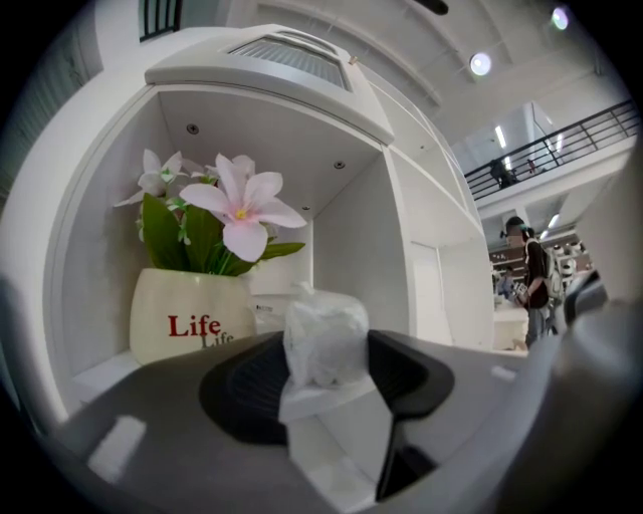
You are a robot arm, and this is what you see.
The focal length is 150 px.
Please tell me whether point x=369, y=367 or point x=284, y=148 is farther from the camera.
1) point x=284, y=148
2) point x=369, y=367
1
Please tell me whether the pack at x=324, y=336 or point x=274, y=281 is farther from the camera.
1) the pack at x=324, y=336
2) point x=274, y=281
2
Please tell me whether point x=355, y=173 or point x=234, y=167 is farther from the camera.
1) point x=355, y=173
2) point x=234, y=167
1
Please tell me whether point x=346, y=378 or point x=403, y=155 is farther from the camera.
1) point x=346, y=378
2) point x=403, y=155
2
